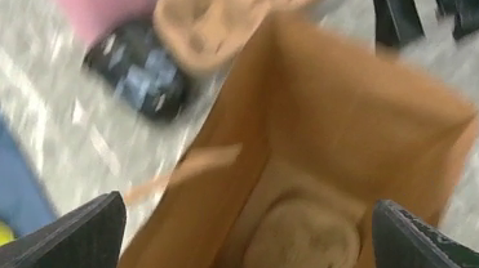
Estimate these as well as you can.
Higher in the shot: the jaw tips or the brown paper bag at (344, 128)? The brown paper bag at (344, 128).
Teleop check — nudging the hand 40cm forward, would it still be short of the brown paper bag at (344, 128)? No.
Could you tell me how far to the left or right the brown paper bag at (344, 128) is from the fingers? Right by 5.9cm.
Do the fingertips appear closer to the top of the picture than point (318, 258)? Yes.
